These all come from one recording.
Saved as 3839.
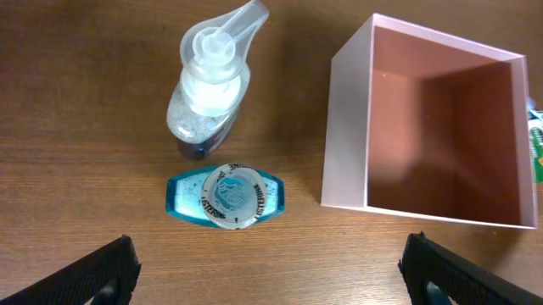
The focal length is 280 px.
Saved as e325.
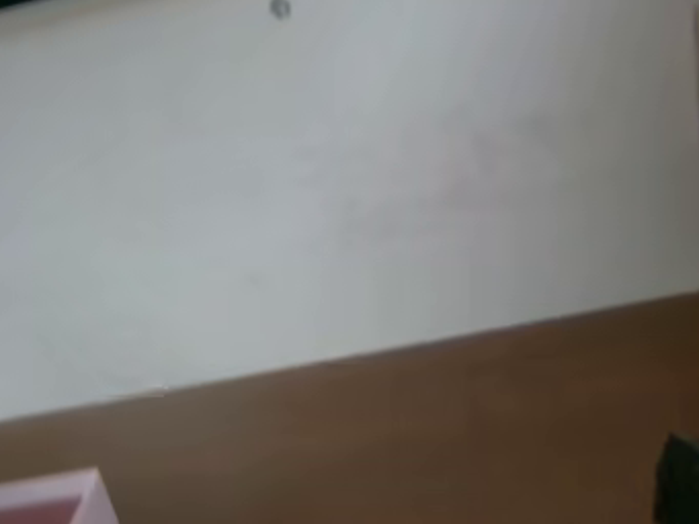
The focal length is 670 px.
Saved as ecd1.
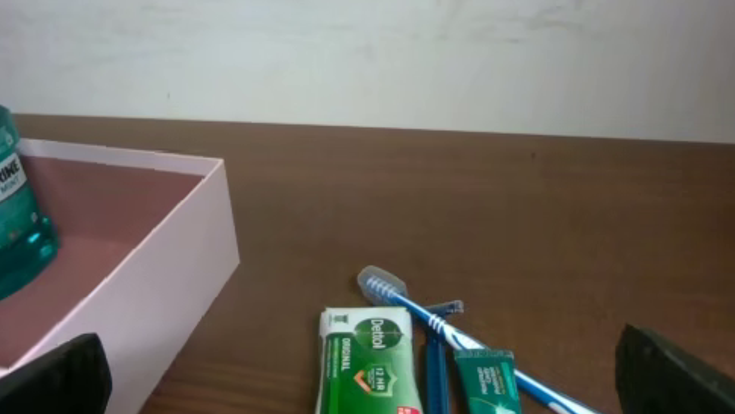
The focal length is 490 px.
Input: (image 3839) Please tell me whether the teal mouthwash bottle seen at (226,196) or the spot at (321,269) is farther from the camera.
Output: spot at (321,269)
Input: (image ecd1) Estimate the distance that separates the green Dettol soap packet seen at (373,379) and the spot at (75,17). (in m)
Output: 0.595
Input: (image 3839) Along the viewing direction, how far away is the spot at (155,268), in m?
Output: 0.269
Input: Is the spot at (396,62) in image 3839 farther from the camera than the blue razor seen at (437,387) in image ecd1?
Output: Yes
